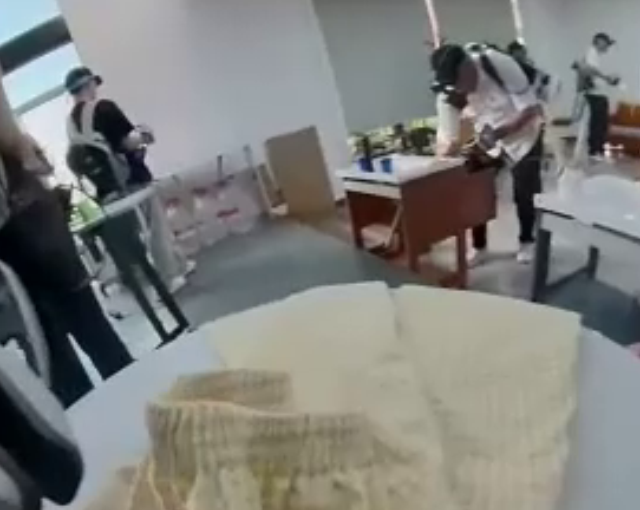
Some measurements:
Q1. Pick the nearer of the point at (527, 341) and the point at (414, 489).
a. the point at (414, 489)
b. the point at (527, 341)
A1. a

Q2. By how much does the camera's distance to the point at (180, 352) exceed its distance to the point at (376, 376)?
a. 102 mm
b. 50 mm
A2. a

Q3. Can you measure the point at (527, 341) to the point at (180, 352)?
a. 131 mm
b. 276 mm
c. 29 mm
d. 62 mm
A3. b

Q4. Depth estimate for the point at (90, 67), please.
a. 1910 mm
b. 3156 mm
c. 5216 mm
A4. b

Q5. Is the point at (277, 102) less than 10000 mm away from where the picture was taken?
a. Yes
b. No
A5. a

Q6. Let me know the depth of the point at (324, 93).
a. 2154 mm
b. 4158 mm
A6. b

